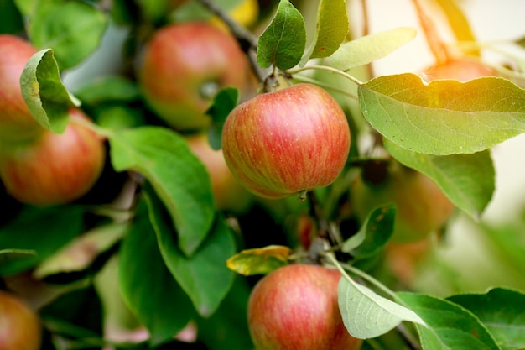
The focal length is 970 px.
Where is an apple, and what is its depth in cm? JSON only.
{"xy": [286, 142], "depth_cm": 51.0}
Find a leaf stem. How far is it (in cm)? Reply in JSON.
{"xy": [327, 70], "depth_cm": 54.3}
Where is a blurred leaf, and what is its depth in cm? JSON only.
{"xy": [150, 283], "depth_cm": 64.1}
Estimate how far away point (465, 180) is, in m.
0.590
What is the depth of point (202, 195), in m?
0.618
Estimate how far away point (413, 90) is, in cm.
52.1
